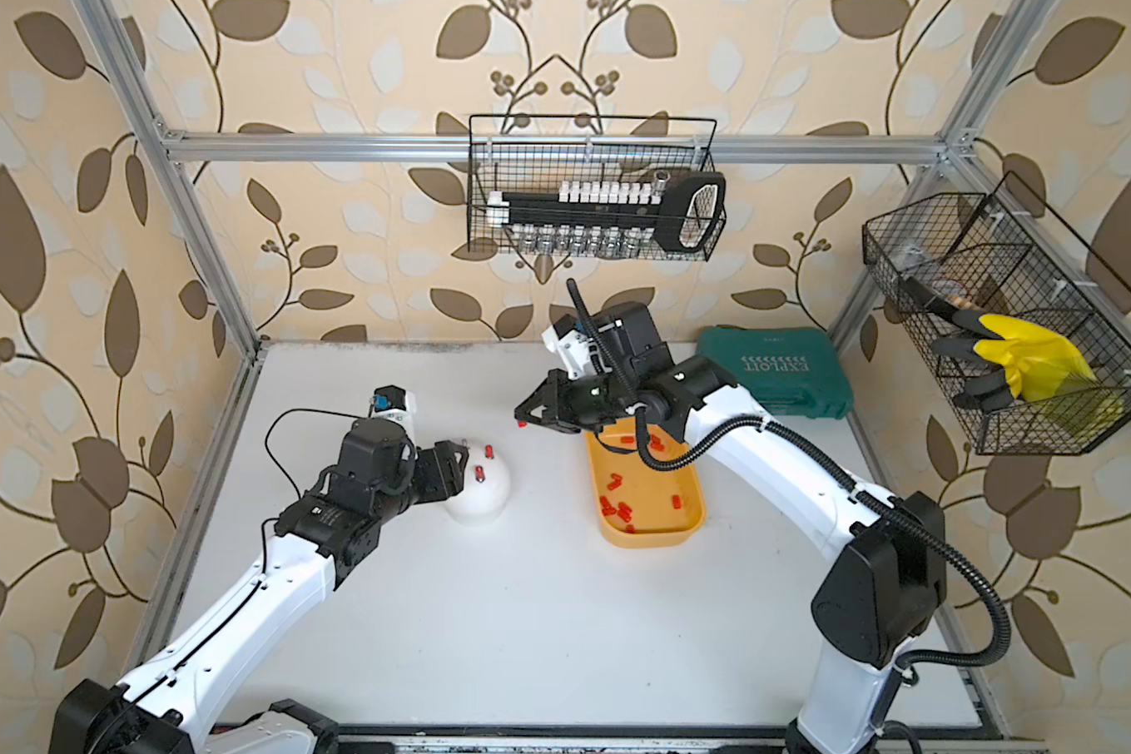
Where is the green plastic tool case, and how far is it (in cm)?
(791, 370), 111.9 cm
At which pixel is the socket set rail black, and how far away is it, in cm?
(683, 212), 85.5 cm
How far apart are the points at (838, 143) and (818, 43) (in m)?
0.163
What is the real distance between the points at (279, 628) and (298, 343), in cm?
82.6
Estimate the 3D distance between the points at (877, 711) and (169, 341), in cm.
106.5
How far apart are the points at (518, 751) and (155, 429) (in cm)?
72.1
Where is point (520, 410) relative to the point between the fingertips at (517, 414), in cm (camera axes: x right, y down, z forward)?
0.4, -0.5, -1.3
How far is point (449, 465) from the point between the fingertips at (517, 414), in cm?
13.2
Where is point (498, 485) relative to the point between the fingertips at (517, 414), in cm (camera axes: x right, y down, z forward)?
-2.5, 10.9, 10.3
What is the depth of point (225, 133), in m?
0.936
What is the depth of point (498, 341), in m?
1.266
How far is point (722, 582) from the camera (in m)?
0.892
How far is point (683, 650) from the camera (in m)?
0.864
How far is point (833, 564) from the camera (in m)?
0.505
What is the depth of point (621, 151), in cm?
92.2
